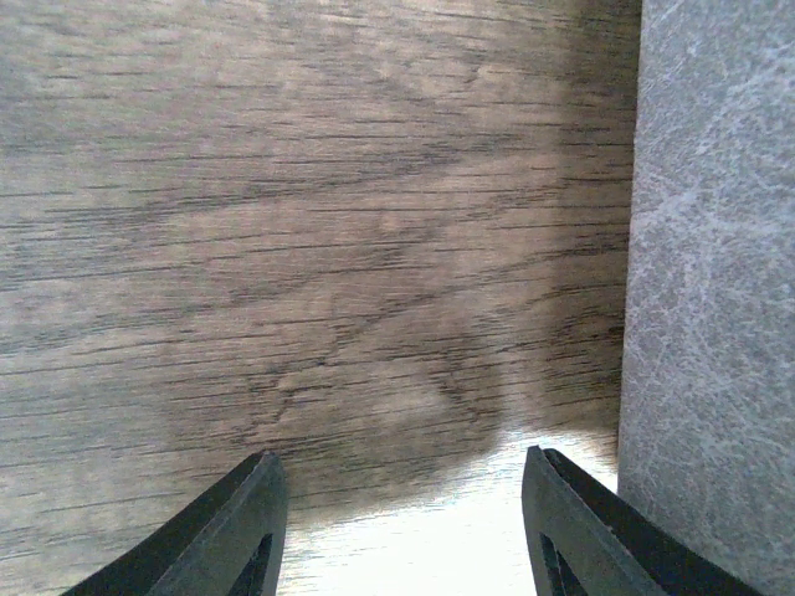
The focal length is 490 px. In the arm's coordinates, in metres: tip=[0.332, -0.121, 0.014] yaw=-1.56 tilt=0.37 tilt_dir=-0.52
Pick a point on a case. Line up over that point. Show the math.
Case: at (714, 312)
Where the gripper would land: (398, 463)
Error right in the picture ≈ 0.037 m
Error up in the picture ≈ 0.036 m
Picture right, in the arm's axes = (cos(yaw), sin(yaw)) = (cos(-1.56), sin(-1.56)) = (0.011, -1.000)
Picture up, in the arm's axes = (-sin(yaw), cos(yaw)) = (1.000, 0.011)
Move = error right × picture right + error up × picture up = 0.037 × (0.011, -1.000) + 0.036 × (1.000, 0.011) = (0.036, -0.037) m
Goal = tip + move = (0.332, -0.121) + (0.036, -0.037) = (0.368, -0.158) m
Length of the move = √(0.036² + (-0.037)²) = 0.052 m
Lined up before moving (within 0.02 m)? 0.052 ≥ 0.02, so no
